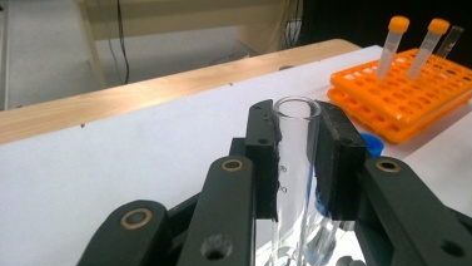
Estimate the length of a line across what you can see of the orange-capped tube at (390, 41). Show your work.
Actual span ≈ 8.0 cm
Endpoints: (375, 74), (402, 16)
Apparent span = √((402 − 375)² + (74 − 16)²) = 64 px
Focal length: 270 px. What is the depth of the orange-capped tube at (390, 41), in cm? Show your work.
Distance from the camera = focal length × actual span / apparent span = 270 × 8.0 / 64 = 33.8 cm
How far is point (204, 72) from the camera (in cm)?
48.1
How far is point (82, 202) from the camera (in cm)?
23.1
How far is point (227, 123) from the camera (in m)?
0.341
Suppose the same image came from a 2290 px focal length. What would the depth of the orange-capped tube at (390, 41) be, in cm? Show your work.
Distance from the camera = focal length × actual span / apparent span = 2290 × 8.0 / 64 = 286.2 cm
